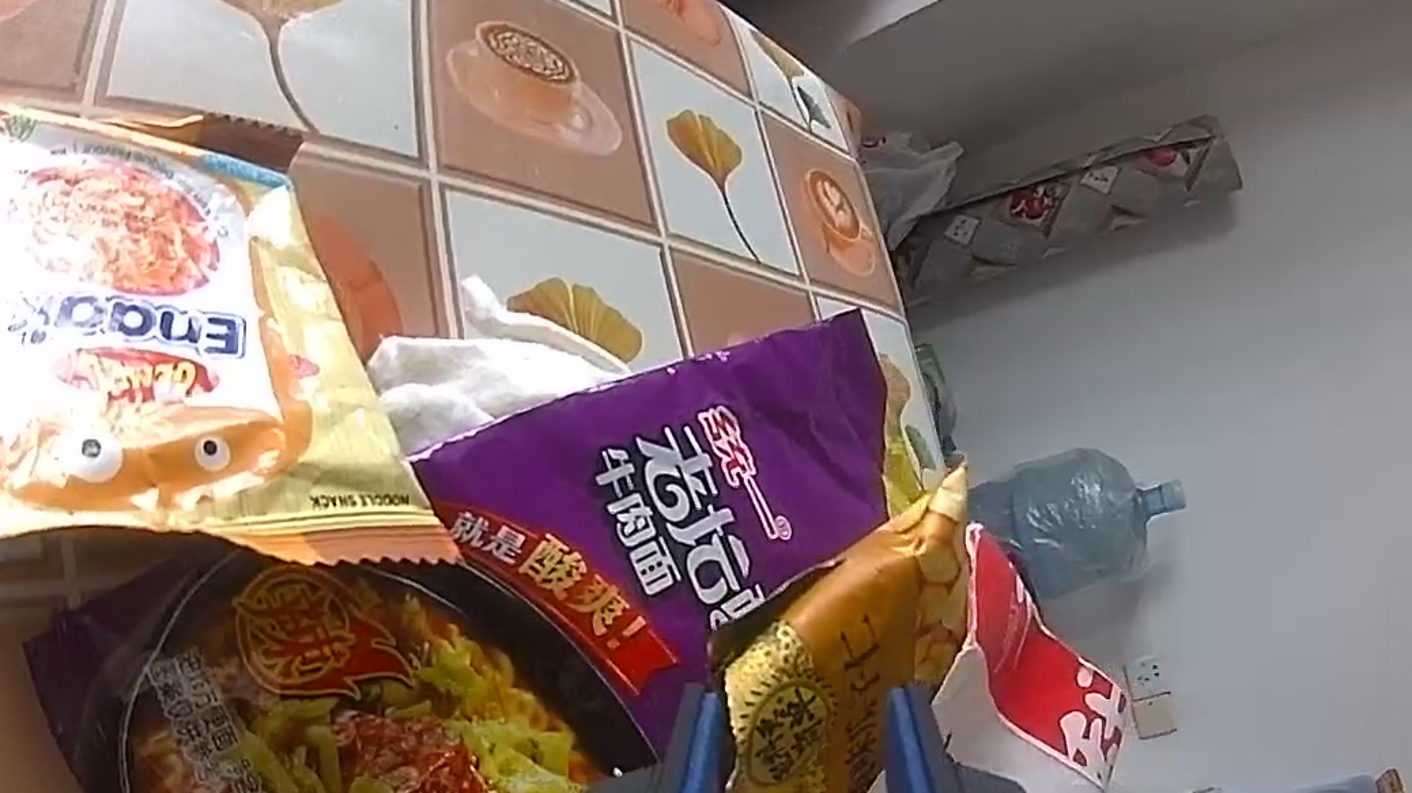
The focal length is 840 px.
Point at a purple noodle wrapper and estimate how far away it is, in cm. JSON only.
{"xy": [642, 509], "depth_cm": 16.0}
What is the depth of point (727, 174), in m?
0.326
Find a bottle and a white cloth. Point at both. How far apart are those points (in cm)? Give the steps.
Bottle: at (1073, 514), depth ≈ 143.7 cm
White cloth: at (438, 392), depth ≈ 15.8 cm
Gap in the image plane ≈ 57.6 cm
Depth gap = 143.7 - 15.8 = 127.9 cm
Straight-line distance = sqrt(gap in the image plane^2 + depth gap^2) = sqrt(57.6^2 + 127.9^2) = 140.3 cm
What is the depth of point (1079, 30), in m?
1.235
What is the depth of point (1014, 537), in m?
1.491
